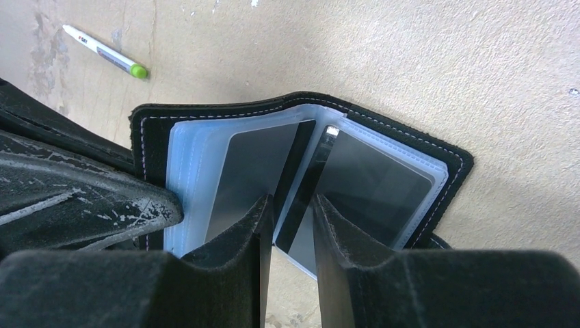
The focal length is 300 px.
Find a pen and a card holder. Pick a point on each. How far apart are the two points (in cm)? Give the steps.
Pen: at (124, 63), depth ≈ 23.4 cm
Card holder: at (228, 154), depth ≈ 11.7 cm
Gap in the image plane ≈ 13.5 cm
Depth gap = 23.4 - 11.7 = 11.7 cm
Total distance = √(gap in the image plane² + depth gap²) = √(13.5² + 11.7²) = 17.9 cm
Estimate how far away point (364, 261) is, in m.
0.069
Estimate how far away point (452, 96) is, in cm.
12.4
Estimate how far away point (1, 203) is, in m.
0.095
